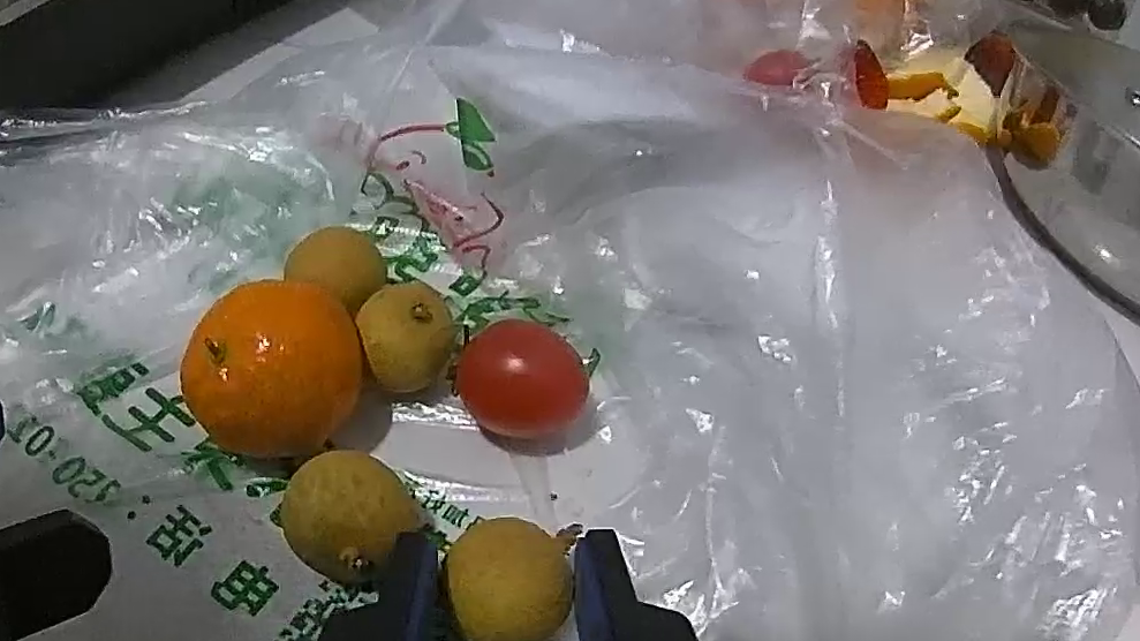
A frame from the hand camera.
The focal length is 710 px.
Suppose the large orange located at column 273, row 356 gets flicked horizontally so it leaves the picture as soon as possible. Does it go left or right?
Left

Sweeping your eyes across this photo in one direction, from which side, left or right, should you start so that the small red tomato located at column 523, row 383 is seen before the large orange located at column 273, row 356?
Right

